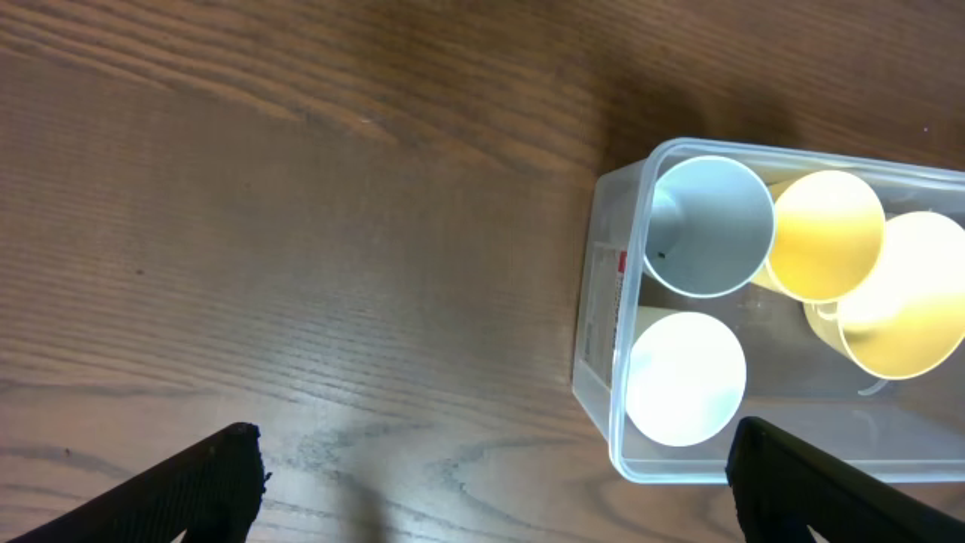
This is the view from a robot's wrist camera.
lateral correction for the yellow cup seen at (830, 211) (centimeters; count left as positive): -20.9
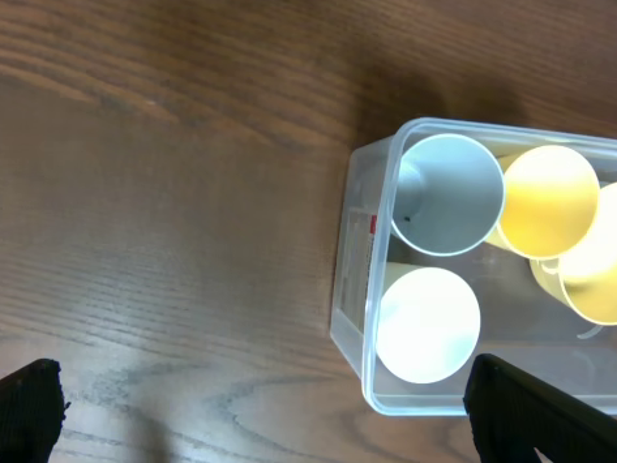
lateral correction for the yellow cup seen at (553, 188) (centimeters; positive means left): -21.2
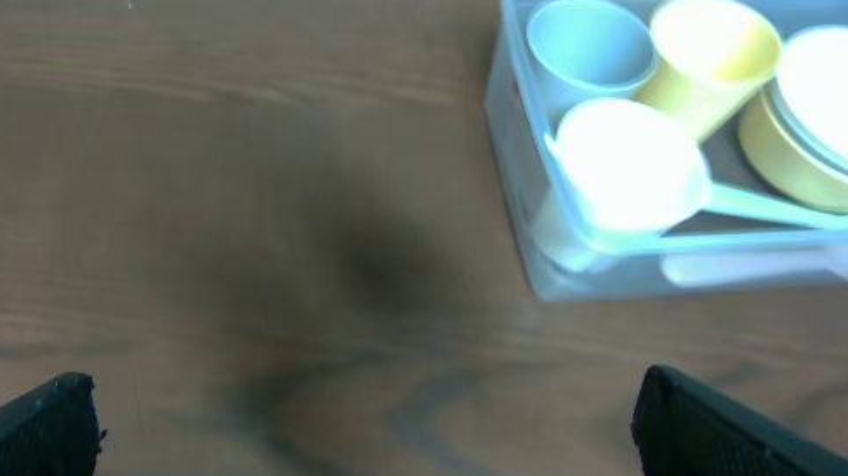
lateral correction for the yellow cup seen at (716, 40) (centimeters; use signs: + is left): -23.0
